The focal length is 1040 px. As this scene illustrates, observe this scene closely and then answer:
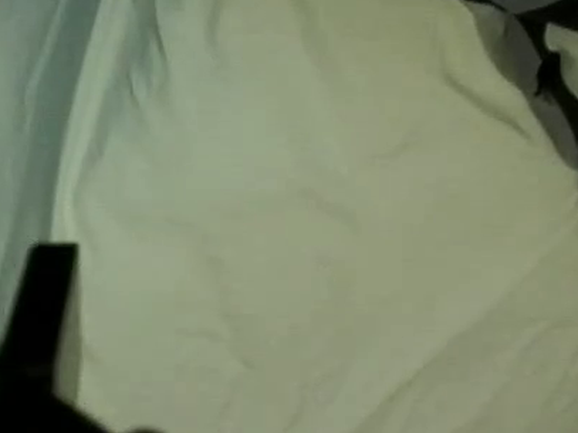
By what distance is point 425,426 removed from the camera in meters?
0.816

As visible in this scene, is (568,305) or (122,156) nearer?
(122,156)

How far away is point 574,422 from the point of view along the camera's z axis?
880 mm

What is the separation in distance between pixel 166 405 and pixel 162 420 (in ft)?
0.043

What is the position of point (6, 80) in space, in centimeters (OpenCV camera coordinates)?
(-17.9, -8.7, 64.3)

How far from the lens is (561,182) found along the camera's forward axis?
2.446 ft

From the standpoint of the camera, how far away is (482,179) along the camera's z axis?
721 mm

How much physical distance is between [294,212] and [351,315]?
0.099 metres

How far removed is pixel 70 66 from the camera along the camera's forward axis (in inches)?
24.37

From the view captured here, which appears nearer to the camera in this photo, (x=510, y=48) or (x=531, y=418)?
(x=510, y=48)

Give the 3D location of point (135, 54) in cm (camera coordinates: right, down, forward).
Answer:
(-9.2, -9.7, 61.3)

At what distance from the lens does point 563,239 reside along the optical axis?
2.540 feet

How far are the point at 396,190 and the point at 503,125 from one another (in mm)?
82

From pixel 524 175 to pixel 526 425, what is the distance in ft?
0.761

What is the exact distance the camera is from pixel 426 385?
79.7cm

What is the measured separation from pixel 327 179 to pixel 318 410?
0.186 metres

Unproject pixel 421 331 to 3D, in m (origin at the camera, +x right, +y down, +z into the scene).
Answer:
(0.092, 0.082, 0.766)

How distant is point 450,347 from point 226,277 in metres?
0.194

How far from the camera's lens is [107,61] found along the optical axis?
2.016 feet

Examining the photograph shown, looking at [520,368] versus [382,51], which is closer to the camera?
[382,51]

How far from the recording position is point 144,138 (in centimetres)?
63.1
